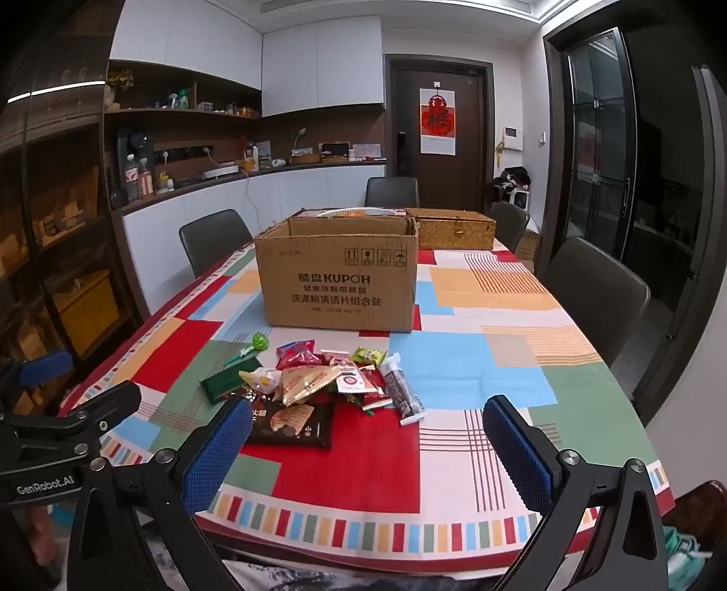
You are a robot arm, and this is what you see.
which one closer to camera, the point at (x=475, y=132) or the point at (x=230, y=338)? -> point at (x=230, y=338)
Camera-to-point at (x=230, y=318) range, in centimetres? -> 47.3
How far apart are the point at (x=475, y=132) and the point at (x=435, y=117) in real space, point to point, in centimetres? -> 39.9
